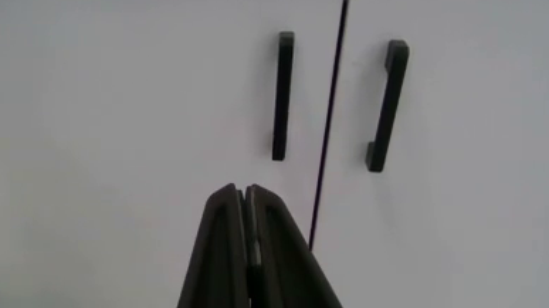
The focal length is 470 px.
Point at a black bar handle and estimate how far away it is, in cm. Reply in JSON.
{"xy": [399, 48], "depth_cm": 36.2}
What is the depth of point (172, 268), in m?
0.530
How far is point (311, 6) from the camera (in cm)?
36.8
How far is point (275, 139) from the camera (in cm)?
41.5
